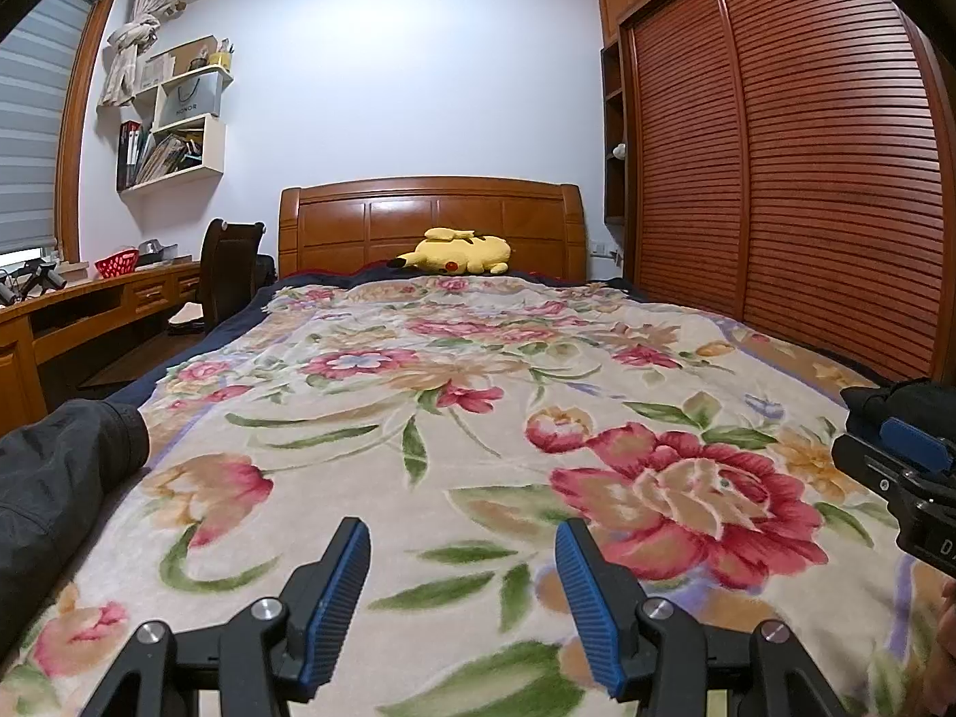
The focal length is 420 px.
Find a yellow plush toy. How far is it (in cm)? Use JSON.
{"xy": [458, 251], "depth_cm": 162.7}
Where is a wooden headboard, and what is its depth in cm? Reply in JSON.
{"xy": [431, 222], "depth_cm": 176.4}
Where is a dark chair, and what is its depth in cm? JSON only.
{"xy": [227, 267], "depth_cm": 117.1}
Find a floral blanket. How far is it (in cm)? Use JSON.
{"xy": [441, 403], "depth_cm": 55.1}
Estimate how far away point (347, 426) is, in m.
0.481
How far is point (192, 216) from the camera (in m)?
1.632
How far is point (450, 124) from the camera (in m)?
1.670
